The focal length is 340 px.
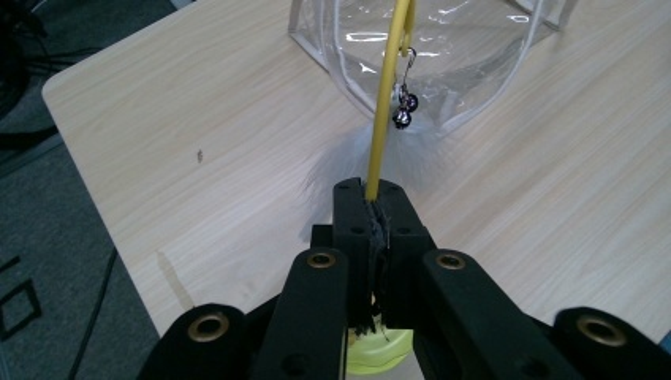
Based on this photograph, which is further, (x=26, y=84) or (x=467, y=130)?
(x=26, y=84)

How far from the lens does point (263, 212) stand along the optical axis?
33.0cm

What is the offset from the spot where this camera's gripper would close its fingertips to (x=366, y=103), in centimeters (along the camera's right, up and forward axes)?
(1.1, 6.7, 12.2)

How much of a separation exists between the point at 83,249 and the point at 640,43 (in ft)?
4.163

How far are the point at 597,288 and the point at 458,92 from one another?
0.225m

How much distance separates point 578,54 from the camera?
15.25 inches

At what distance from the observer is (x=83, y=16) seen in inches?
54.30

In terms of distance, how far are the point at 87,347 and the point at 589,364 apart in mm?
1126

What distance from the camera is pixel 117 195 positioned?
346mm

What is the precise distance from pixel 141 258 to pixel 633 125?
502 mm

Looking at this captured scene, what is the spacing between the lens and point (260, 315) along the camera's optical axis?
0.068 metres

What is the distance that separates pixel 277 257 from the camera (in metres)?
0.312

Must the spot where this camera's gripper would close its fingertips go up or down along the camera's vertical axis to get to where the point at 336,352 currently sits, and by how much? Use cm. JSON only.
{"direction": "down", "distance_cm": 1.6}

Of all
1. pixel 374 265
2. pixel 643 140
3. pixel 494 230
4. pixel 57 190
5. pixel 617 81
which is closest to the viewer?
pixel 374 265

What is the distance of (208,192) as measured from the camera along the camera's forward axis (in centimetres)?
34.2

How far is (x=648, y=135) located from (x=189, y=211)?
463 mm

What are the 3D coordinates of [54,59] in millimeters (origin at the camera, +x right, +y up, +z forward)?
(-1066, 497, 1293)

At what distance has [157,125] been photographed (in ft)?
1.242

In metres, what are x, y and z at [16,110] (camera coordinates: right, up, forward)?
(-1.125, 0.283, 1.204)

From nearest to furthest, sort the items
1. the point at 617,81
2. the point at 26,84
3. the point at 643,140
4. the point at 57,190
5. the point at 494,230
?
the point at 494,230
the point at 643,140
the point at 617,81
the point at 57,190
the point at 26,84

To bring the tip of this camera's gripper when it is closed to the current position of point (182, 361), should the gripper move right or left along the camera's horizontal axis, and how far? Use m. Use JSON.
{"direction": "left", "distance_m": 0.032}

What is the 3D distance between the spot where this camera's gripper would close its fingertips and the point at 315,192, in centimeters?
22.4

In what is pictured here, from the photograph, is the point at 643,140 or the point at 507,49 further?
the point at 507,49

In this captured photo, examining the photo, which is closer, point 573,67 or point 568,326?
point 568,326

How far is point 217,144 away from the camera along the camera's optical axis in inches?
14.33

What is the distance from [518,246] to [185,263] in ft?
0.986

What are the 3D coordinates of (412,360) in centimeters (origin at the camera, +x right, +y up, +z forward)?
(6.1, -13.6, 27.3)
